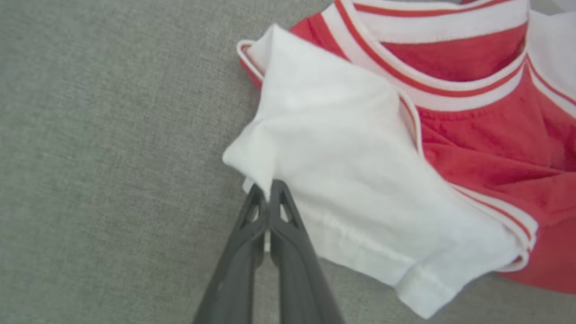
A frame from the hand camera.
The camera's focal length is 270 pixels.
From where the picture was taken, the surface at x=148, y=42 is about 10.9 cm away.
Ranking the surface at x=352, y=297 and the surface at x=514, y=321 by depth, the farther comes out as the surface at x=514, y=321.
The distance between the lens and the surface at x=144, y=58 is 10.7 cm.
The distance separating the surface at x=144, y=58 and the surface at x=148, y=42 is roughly 0.8 cm.
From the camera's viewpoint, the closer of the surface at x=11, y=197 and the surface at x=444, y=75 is the surface at x=11, y=197.
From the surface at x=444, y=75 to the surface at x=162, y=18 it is 14.4 cm.
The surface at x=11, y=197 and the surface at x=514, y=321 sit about 25.7 cm from each other.
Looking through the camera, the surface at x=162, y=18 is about 11.2 cm away.
